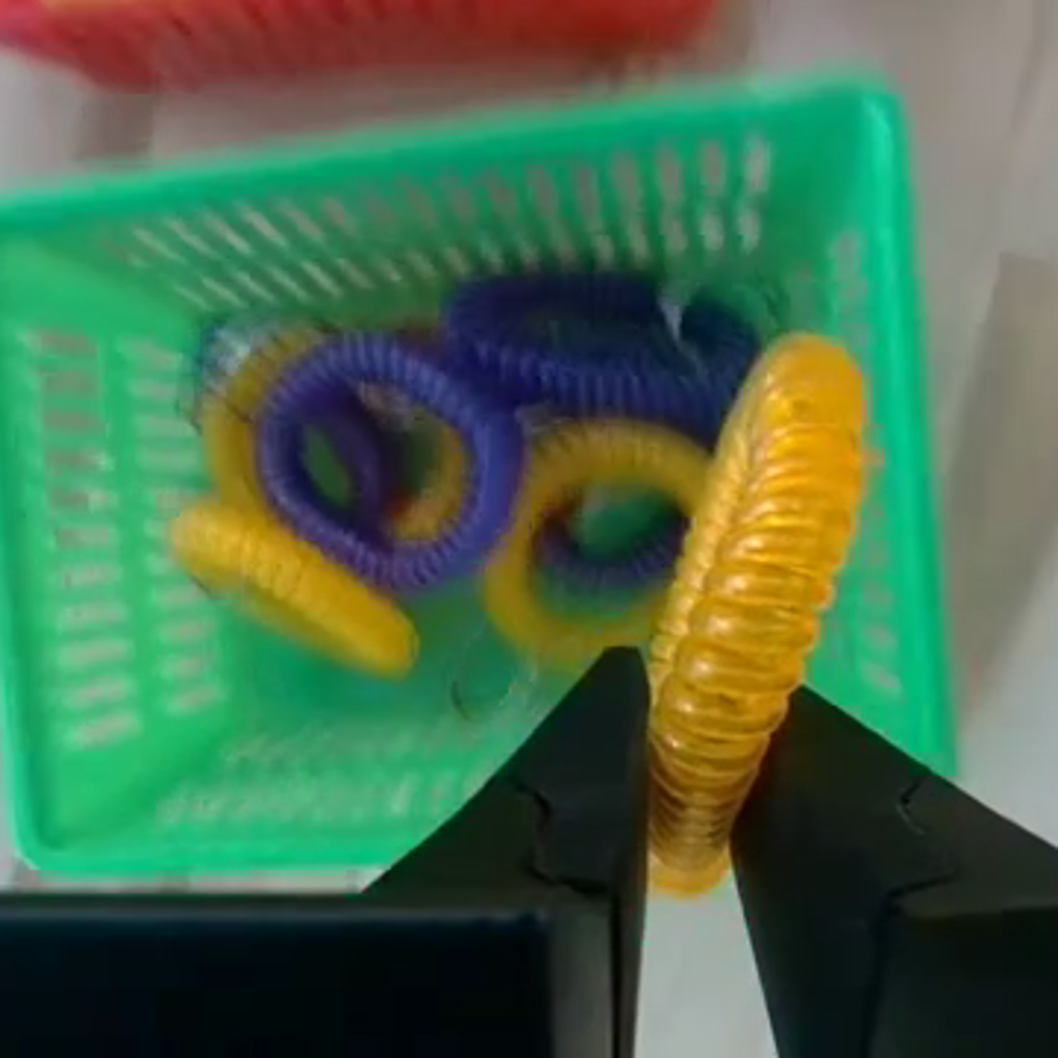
From the image, estimate how long the yellow coil at pixel (771, 530) really is. Round it.
5 cm
Out of the yellow coil at pixel (771, 530) and the red basket at pixel (171, 45), which is closer in?
the yellow coil
Check whether the width of the yellow coil at pixel (771, 530) is under 3.2 cm. Answer yes or no.
yes
